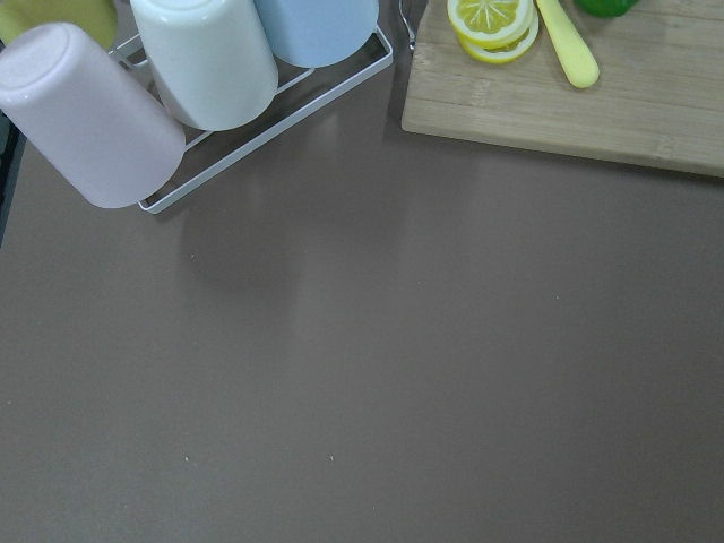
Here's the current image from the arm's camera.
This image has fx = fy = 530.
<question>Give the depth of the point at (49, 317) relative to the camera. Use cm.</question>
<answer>42 cm</answer>
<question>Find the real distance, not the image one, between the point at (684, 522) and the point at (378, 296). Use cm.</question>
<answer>26 cm</answer>
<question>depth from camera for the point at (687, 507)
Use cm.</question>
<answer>36 cm</answer>
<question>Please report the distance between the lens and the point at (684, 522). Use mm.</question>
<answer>358 mm</answer>
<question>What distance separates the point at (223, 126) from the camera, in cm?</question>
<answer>33 cm</answer>
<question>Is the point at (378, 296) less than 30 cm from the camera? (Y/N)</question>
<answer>N</answer>
